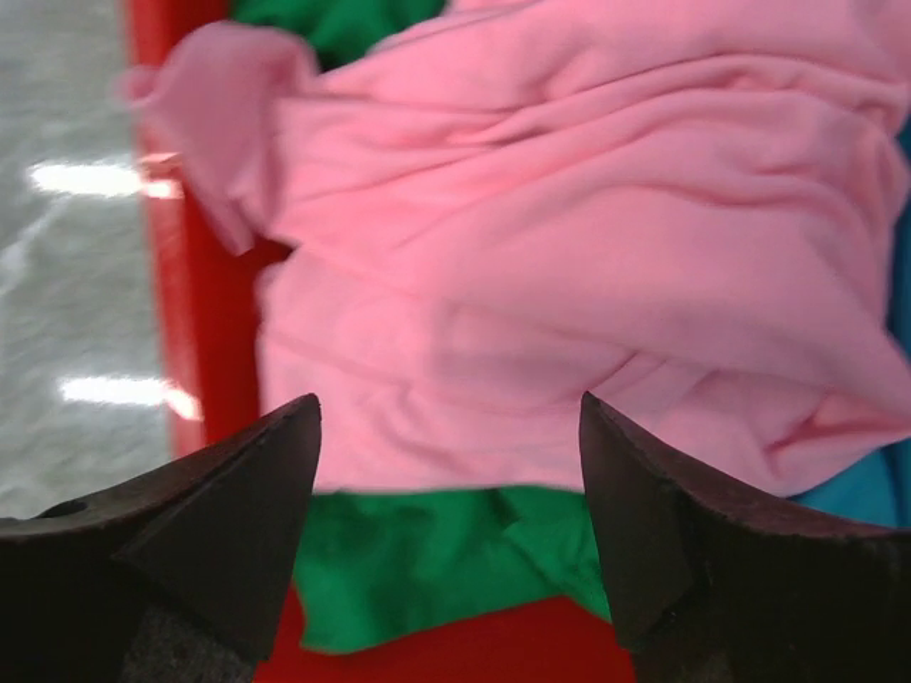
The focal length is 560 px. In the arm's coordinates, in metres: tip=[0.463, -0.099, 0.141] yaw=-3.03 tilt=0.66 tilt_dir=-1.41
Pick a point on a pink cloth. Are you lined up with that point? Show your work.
Pink cloth: pixel (548, 199)
Spot straight below the gripper: (457, 363)
Gap right in the picture ≈ 0.029 m
Gap up in the picture ≈ 0.055 m
Picture right, in the arm's axes = (cos(yaw), sin(yaw)) = (cos(-3.03), sin(-3.03)) = (-0.994, -0.111)
Picture up, in the arm's axes = (-sin(yaw), cos(yaw)) = (0.111, -0.994)
Move = gap right × picture right + gap up × picture up = 0.029 × (-0.994, -0.111) + 0.055 × (0.111, -0.994) = (-0.023, -0.058) m
Goal = tip + move = (0.463, -0.099) + (-0.023, -0.058) = (0.440, -0.157) m
Length of the move = √((-0.023)² + (-0.058)²) = 0.062 m
Lined up (within 0.02 m)? 0.062 ≥ 0.02, so no
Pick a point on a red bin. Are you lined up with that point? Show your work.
Red bin: pixel (545, 641)
Spot straight below the gripper: (457, 363)
Gap right in the picture ≈ 0.038 m
Gap up in the picture ≈ -0.138 m
Picture right, in the arm's axes = (cos(yaw), sin(yaw)) = (cos(-3.03), sin(-3.03)) = (-0.994, -0.111)
Picture up, in the arm's axes = (-sin(yaw), cos(yaw)) = (0.111, -0.994)
Move = gap right × picture right + gap up × picture up = 0.038 × (-0.994, -0.111) + (-0.138) × (0.111, -0.994) = (-0.053, 0.133) m
Goal = tip + move = (0.463, -0.099) + (-0.053, 0.133) = (0.410, 0.034) m
Length of the move = √((-0.053)² + 0.133²) = 0.143 m
Lined up (within 0.02 m)? 0.143 ≥ 0.02, so no
